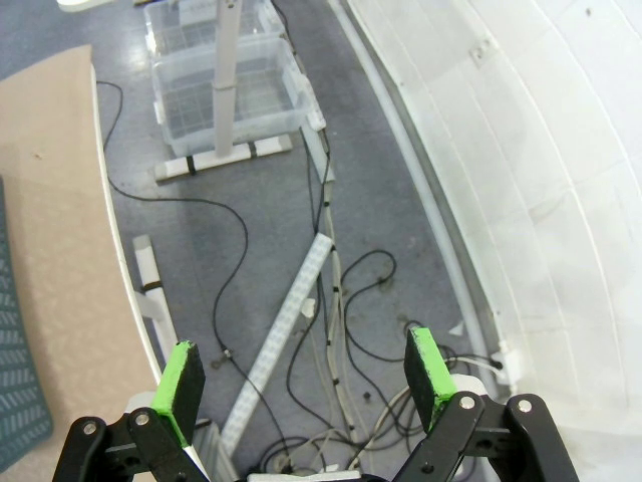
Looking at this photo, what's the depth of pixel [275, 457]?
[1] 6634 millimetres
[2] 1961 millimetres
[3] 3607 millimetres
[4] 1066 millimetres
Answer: 4
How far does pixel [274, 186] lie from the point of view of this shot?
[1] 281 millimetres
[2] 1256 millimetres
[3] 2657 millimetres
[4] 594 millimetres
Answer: 2
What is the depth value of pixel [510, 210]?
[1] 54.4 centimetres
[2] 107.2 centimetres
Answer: 2
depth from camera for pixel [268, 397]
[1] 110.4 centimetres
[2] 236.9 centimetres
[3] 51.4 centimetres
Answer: 1
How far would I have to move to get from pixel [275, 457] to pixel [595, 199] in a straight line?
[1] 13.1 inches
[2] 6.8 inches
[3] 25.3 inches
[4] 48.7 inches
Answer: 4
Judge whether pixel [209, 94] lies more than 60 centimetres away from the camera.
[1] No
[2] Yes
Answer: 2
